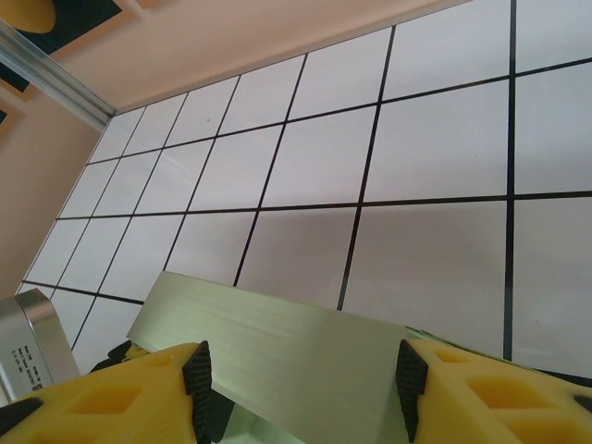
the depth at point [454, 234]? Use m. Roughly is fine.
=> ~0.23 metres
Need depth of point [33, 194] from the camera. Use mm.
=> ~588 millimetres
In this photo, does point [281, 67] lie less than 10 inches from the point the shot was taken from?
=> no
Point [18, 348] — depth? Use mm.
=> ~137 millimetres
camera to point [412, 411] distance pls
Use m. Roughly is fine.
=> ~0.08 metres
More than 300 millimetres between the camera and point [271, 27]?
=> yes
